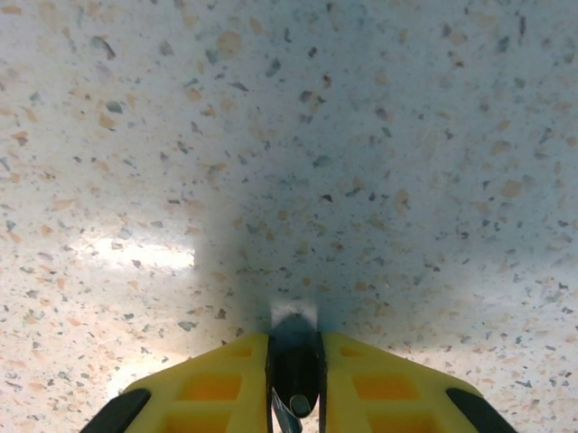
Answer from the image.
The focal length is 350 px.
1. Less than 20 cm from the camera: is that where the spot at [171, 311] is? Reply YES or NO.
YES.
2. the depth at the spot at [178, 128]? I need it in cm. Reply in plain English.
In this image, the depth of the spot at [178, 128] is roughly 7.1 cm.
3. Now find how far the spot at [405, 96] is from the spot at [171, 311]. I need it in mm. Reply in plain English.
From the spot at [171, 311] to the spot at [405, 96] it is 74 mm.
